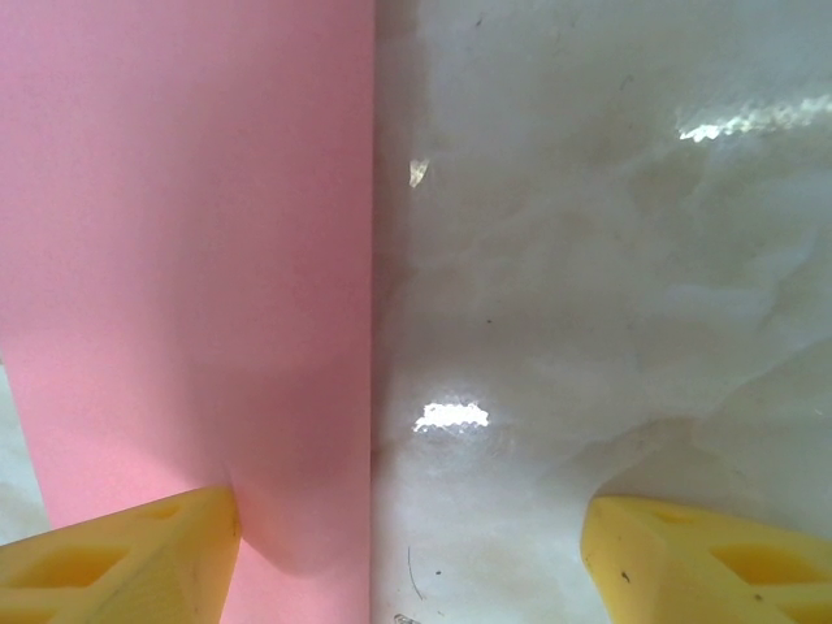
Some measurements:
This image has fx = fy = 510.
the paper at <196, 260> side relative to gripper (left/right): left
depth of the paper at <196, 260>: 8.4 cm
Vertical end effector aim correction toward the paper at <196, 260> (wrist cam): up
